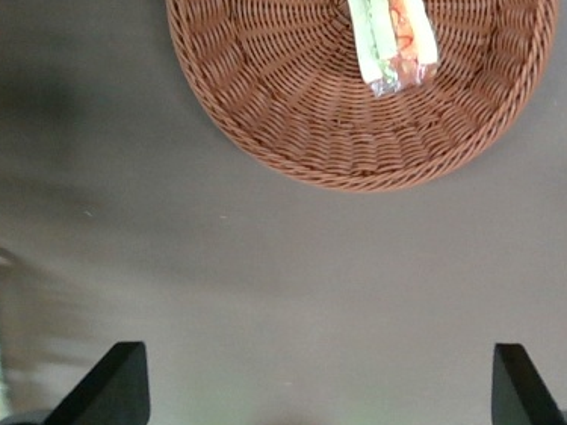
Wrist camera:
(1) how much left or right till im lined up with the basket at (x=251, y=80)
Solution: left: 8.7 cm
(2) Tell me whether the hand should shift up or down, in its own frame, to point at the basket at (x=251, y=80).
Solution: up
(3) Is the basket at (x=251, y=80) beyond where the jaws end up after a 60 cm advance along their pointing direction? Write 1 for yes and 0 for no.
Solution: 0
